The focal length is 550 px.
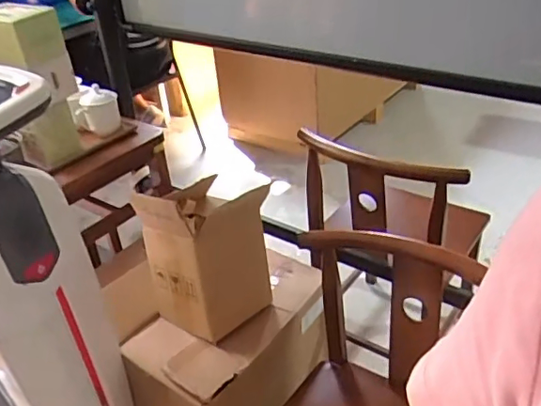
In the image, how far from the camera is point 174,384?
104.7cm

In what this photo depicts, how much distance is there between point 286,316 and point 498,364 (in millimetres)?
1000

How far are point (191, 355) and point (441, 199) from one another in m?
0.648

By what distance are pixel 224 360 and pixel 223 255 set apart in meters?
0.211

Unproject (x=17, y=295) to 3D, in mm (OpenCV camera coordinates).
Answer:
(-395, 144, 855)

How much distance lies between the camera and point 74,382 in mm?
1039

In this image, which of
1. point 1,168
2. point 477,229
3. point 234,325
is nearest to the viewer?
point 1,168

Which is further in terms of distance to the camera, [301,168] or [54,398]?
[301,168]

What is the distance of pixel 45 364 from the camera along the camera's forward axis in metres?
0.967

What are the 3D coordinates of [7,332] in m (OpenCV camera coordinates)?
(-0.421, 0.207, 0.876)

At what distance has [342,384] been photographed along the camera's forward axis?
115.2 centimetres

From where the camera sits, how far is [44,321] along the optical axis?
3.046ft

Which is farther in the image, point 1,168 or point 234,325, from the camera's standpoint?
point 234,325

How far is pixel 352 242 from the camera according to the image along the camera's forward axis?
103.2 centimetres

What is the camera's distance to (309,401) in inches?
43.69

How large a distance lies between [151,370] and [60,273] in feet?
0.859

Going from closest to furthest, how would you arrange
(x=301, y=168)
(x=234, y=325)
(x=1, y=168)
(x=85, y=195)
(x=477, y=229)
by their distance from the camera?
(x=1, y=168) → (x=234, y=325) → (x=85, y=195) → (x=477, y=229) → (x=301, y=168)

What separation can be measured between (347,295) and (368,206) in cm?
71.4

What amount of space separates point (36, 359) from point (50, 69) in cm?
69.3

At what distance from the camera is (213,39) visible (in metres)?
1.395

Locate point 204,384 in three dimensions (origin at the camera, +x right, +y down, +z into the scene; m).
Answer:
(-0.125, 0.343, 1.033)

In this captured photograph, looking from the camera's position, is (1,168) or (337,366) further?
(337,366)

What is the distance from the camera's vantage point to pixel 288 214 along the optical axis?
2.562m
